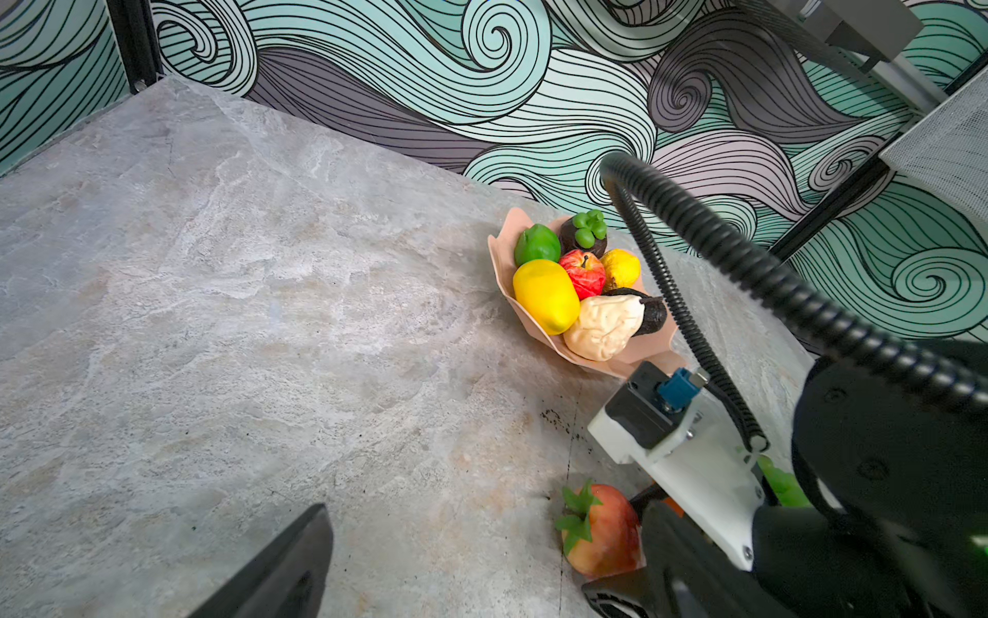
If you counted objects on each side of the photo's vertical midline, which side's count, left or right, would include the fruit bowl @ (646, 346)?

right

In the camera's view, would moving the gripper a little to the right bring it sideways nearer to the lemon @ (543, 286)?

yes

